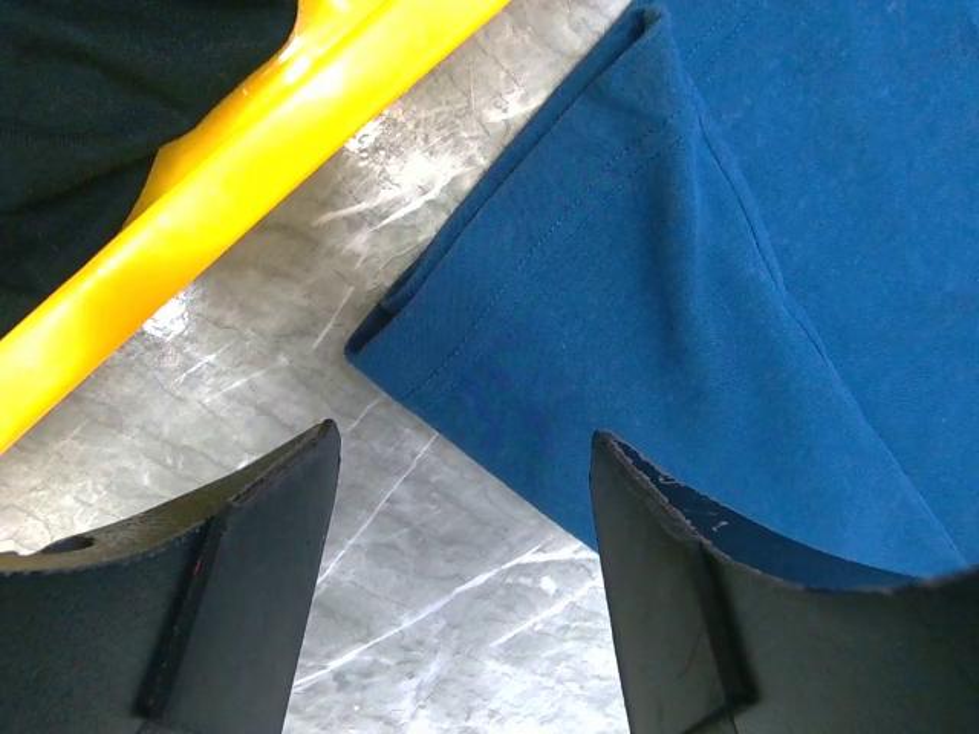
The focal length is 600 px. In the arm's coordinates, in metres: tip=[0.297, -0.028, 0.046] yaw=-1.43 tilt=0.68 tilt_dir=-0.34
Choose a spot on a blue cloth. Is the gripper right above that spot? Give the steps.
Blue cloth: pixel (712, 263)
Going straight down, the gripper lands at: (433, 403)
Gap right in the picture: about 0.092 m
Gap up in the picture: about 0.038 m
Picture right, in the arm's axes = (cos(yaw), sin(yaw)) = (cos(-1.43), sin(-1.43)) = (0.140, -0.990)
Picture up, in the arm's axes = (-sin(yaw), cos(yaw)) = (0.990, 0.140)
Move = gap right * picture right + gap up * picture up = 0.092 * (0.140, -0.990) + 0.038 * (0.990, 0.140) = (0.051, -0.086) m
Goal = tip + move = (0.297, -0.028) + (0.051, -0.086) = (0.348, -0.114) m
Length of the move = sqrt(0.051^2 + (-0.086)^2) = 0.100 m
Lined up (within 0.02 m)? 0.100 >= 0.02, so no
